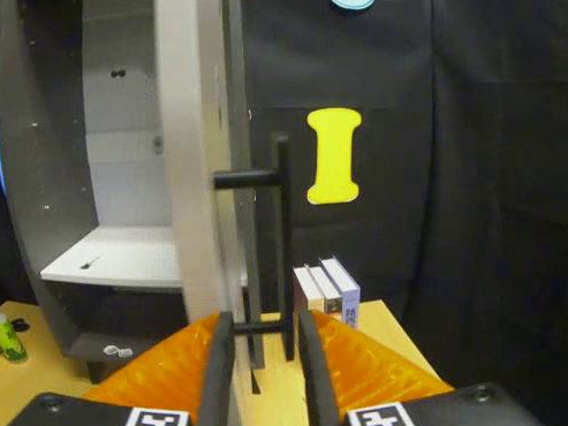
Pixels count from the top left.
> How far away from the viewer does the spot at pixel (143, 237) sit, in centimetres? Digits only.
70.4
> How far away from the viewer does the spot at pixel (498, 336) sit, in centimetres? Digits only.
95.4
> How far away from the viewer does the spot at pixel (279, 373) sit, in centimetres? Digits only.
70.0
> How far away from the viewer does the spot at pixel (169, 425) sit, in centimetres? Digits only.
7.1
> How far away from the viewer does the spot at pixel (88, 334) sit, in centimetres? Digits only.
63.3
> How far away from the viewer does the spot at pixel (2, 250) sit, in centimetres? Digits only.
83.9
